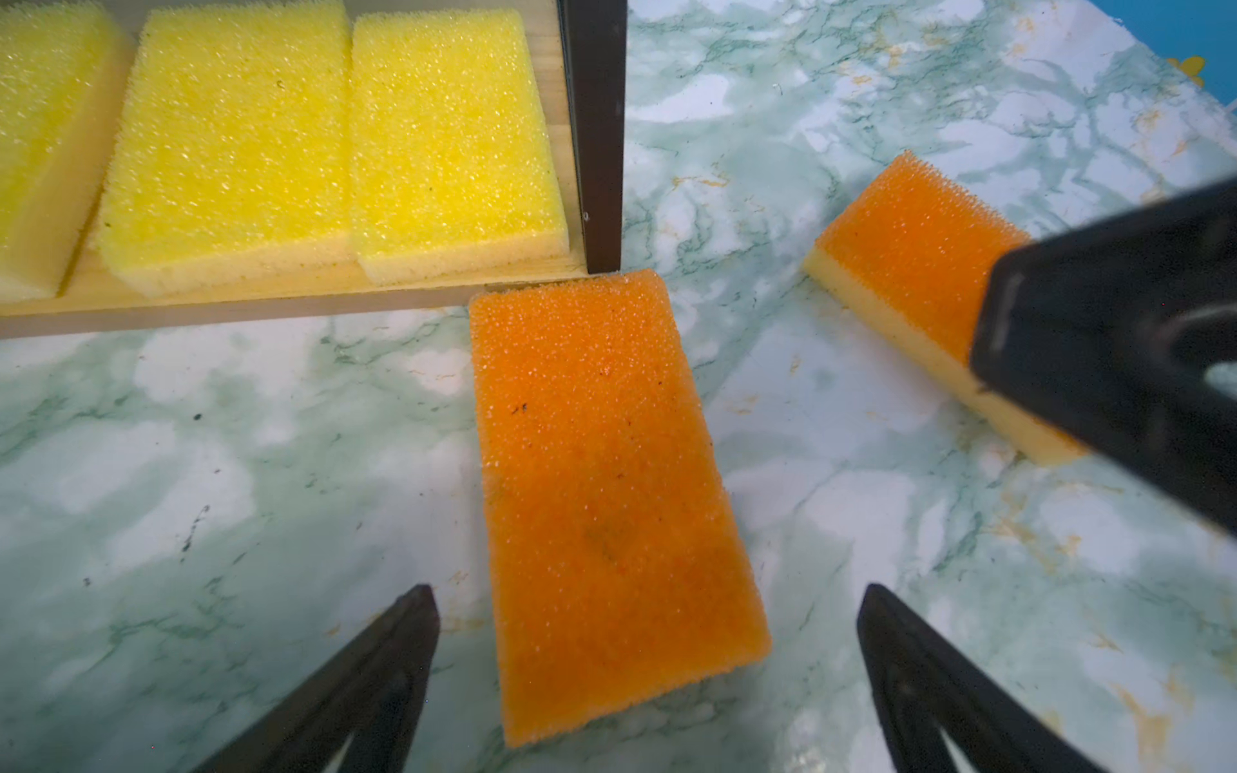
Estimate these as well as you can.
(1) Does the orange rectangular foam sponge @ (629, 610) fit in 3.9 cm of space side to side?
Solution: no
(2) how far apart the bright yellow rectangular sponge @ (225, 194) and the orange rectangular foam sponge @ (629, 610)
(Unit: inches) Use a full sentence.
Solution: In the real scene, the bright yellow rectangular sponge @ (225, 194) and the orange rectangular foam sponge @ (629, 610) are separated by 7 in, point to point.
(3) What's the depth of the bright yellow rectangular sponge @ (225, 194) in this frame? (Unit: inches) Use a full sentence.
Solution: Along the camera's viewing axis, the bright yellow rectangular sponge @ (225, 194) is 5 in out.
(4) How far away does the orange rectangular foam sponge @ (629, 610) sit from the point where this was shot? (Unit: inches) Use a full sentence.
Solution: Seen from the camera, the orange rectangular foam sponge @ (629, 610) lies at a depth of 4 in.
